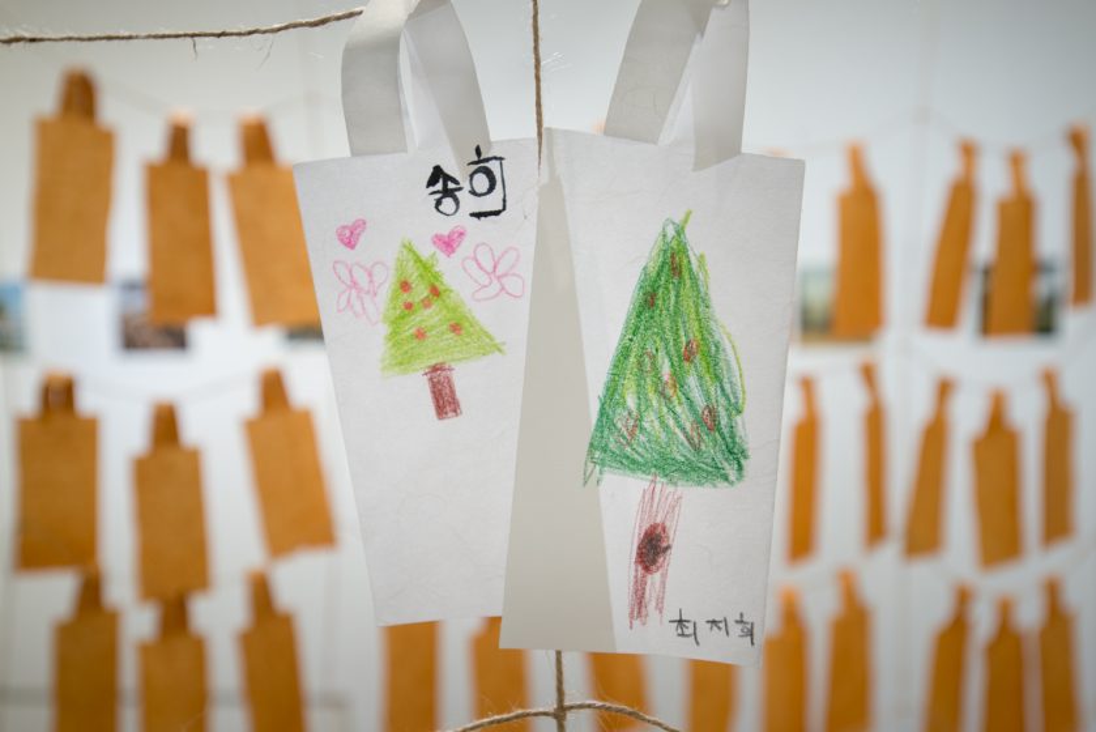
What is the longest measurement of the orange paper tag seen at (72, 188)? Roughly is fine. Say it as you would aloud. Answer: One hundred ninety millimetres.
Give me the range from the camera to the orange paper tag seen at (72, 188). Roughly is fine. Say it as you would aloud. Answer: One thousand one hundred fifty-nine millimetres.
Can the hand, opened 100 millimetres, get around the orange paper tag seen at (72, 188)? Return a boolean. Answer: True
